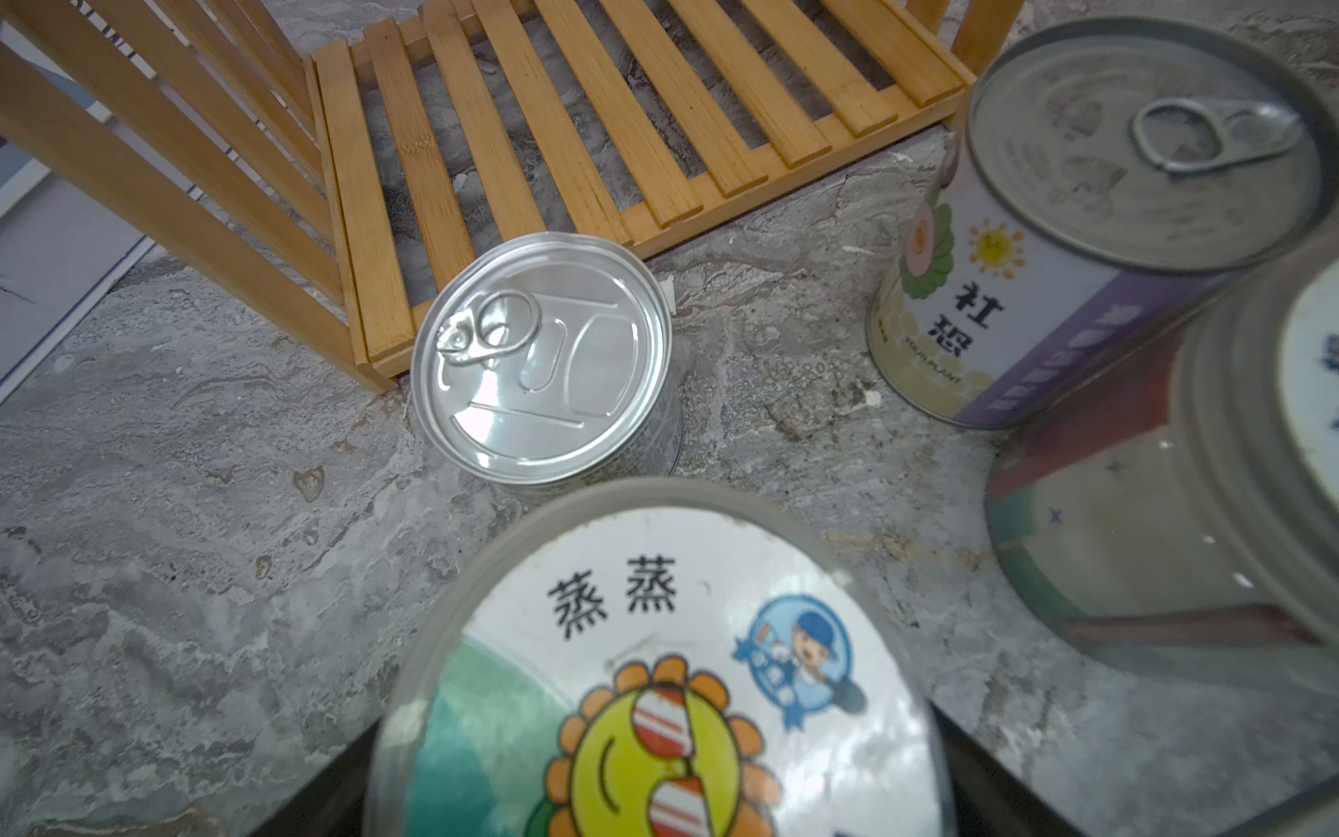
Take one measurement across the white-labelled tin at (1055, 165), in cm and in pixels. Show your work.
Physical size ≈ 7.3 cm
Edges: (991, 65), (1158, 325)
Size in the image = √((1158 − 991)² + (325 − 65)²) = 309 px
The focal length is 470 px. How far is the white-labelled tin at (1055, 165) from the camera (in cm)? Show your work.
Depth = focal length × physical size / size in the image = 470 × 7.3 / 309 = 11.1 cm
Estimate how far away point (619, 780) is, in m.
0.06
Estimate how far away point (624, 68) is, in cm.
25.7
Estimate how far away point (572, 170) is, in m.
0.21
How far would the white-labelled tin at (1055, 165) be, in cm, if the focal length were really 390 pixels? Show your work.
Depth = focal length × physical size / size in the image = 390 × 7.3 / 309 = 9.2 cm
